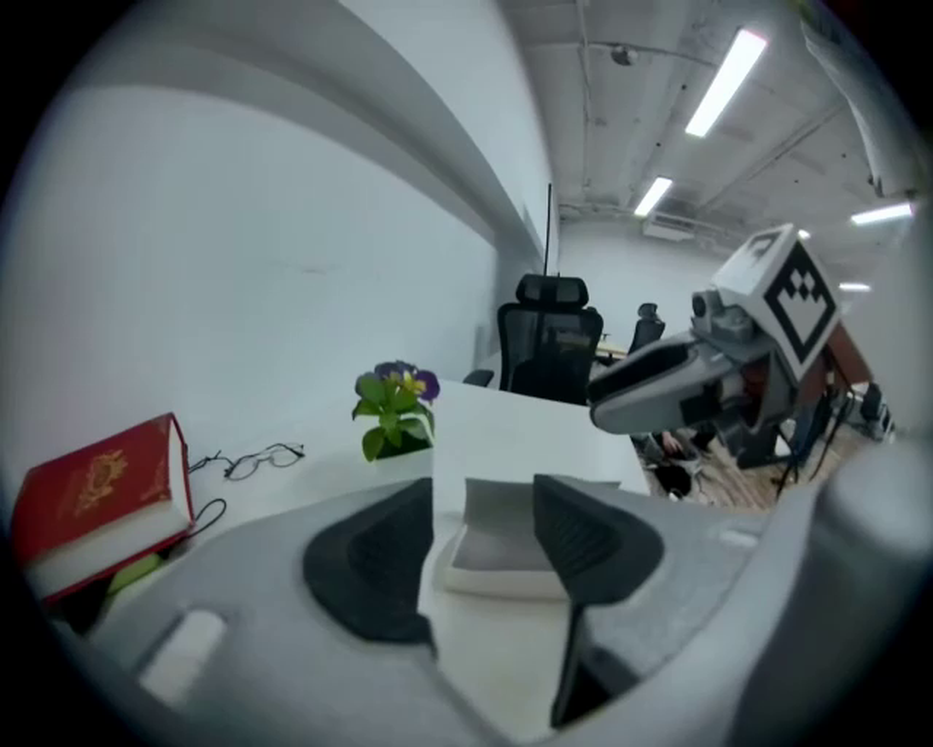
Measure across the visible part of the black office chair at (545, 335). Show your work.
Actual span ≈ 46.7 cm
Endpoints: (498, 328), (597, 344)
Span in pixels = √((597 - 498)² + (344 - 328)²) = 100 px
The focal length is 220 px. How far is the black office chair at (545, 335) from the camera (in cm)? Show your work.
Distance = focal length · actual span / span in pixels = 220 · 46.7 / 100 = 102.7 cm
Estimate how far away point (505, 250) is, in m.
1.26
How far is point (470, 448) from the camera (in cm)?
33.4
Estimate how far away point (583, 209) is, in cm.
293.3
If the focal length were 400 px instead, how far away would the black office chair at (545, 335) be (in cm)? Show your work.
Distance = focal length · actual span / span in pixels = 400 · 46.7 / 100 = 186.8 cm
